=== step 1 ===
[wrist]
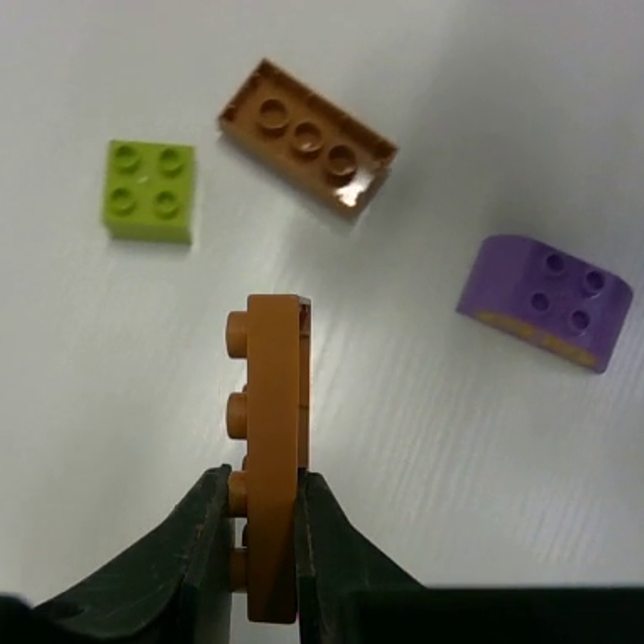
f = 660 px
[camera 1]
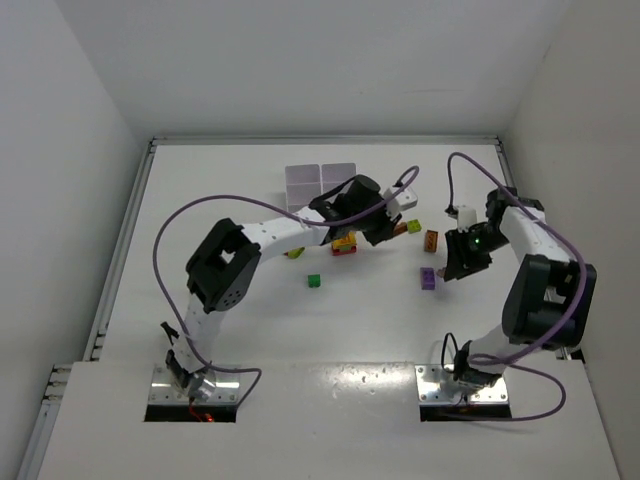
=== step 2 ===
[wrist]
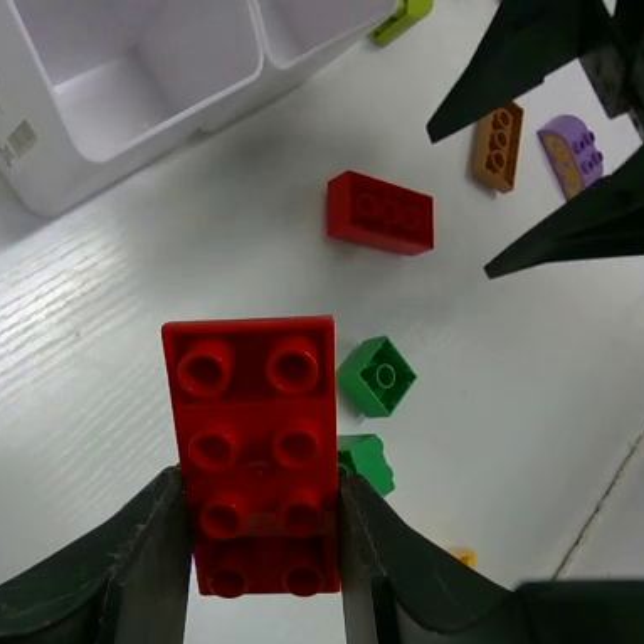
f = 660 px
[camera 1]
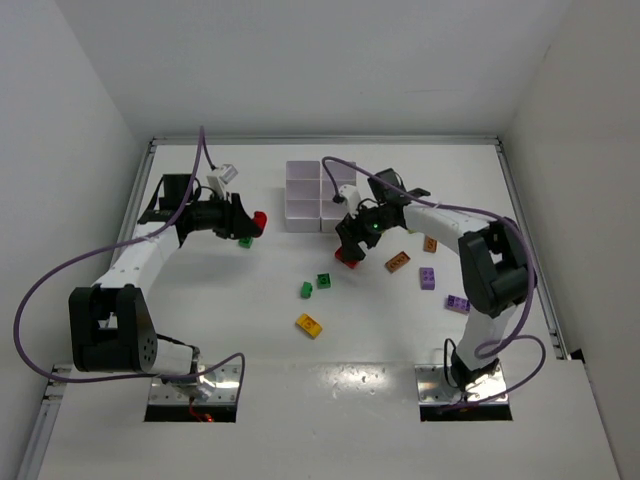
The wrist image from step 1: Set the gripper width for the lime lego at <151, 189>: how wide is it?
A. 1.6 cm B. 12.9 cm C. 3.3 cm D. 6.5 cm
C. 3.3 cm

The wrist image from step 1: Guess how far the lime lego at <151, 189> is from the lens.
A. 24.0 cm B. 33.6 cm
A. 24.0 cm

